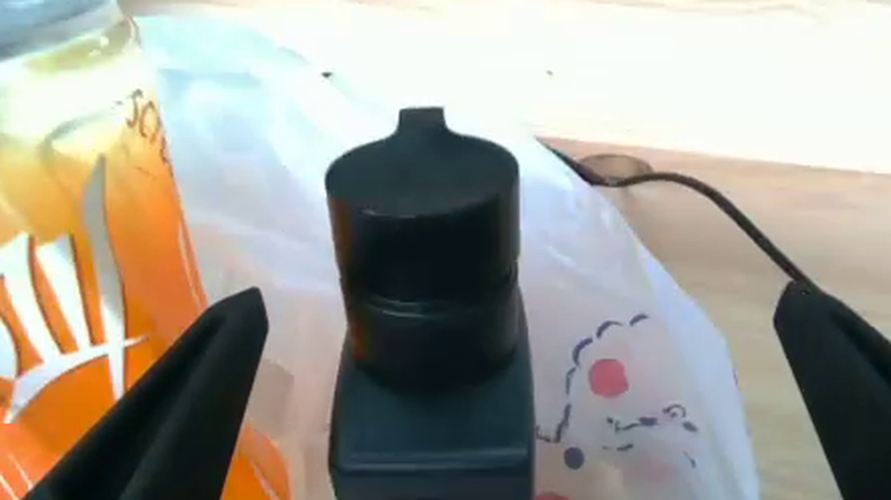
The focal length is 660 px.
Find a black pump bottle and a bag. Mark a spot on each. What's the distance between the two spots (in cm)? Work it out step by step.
Black pump bottle: pixel (432, 406), depth ≈ 11.5 cm
Bag: pixel (615, 371), depth ≈ 16.8 cm
Offset in the image plane ≈ 4.4 cm
Depth offset = 16.8 - 11.5 = 5.3 cm
Distance = sqrt(offset in the image plane^2 + depth offset^2) = sqrt(4.4^2 + 5.3^2) = 6.9 cm
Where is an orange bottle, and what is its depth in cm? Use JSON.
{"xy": [21, 287], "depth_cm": 10.9}
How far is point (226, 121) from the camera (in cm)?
19.3
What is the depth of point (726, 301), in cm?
30.8
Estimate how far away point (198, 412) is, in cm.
9.2
